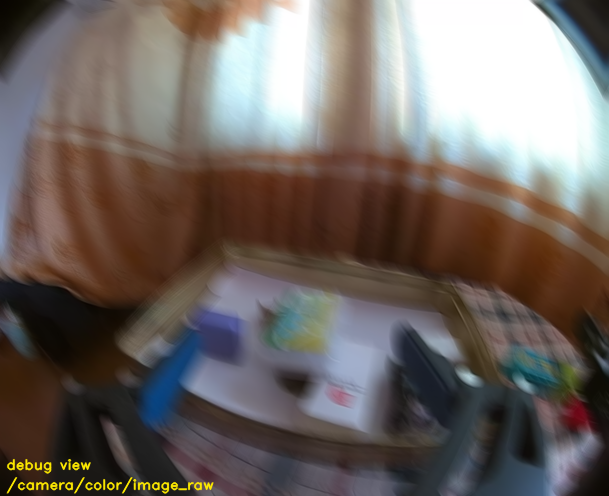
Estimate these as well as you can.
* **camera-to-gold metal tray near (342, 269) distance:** 26.7 cm
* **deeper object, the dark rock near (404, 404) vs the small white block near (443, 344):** the small white block
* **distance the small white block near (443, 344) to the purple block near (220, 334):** 19.6 cm
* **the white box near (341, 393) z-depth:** 13.2 cm
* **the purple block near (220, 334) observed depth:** 16.4 cm
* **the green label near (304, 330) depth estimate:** 15.5 cm
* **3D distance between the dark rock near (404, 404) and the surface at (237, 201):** 92.5 cm
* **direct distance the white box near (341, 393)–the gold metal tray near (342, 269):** 15.7 cm
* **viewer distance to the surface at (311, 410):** 12.1 cm
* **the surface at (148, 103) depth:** 61.9 cm
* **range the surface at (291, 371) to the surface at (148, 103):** 102.9 cm
